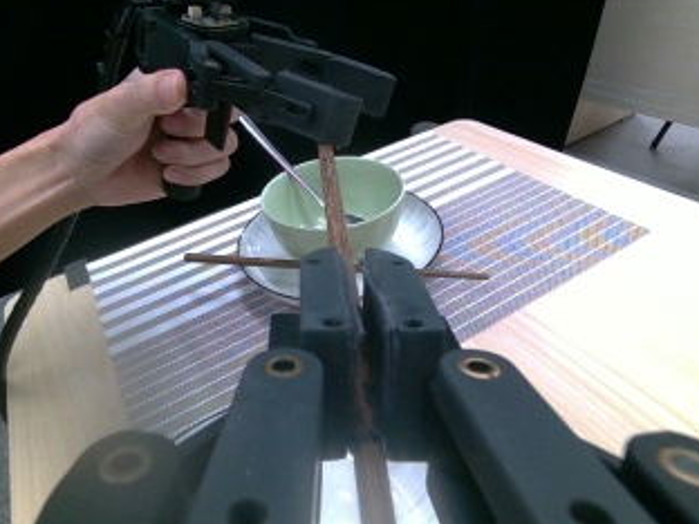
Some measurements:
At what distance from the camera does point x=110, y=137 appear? roughly 26.0 centimetres
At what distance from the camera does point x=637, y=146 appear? roughly 192.0 centimetres
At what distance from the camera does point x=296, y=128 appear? roughly 22.6 centimetres
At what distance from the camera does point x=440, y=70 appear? roughly 171.8 centimetres
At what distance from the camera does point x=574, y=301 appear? roughly 38.8 centimetres
